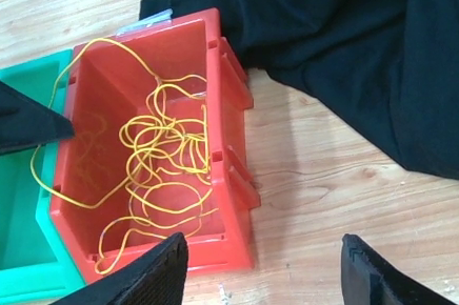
sensor-to-black garment at [372, 18] distance: 347 millimeters
the black garment at [372, 18] L/R of the gripper: Right
